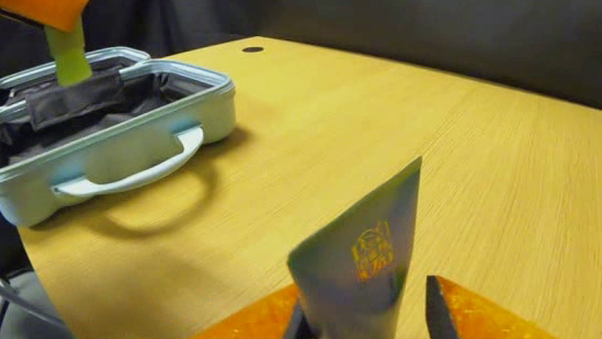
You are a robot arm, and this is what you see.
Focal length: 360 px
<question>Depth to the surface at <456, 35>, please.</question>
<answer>Roughly 61.2 cm.</answer>
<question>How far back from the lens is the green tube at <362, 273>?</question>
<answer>Roughly 11.0 cm.</answer>
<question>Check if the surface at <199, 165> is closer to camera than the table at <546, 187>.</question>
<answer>No.</answer>
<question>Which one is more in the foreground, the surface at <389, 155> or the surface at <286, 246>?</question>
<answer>The surface at <286, 246>.</answer>
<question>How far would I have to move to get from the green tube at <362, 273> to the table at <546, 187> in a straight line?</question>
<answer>Roughly 32.4 cm.</answer>
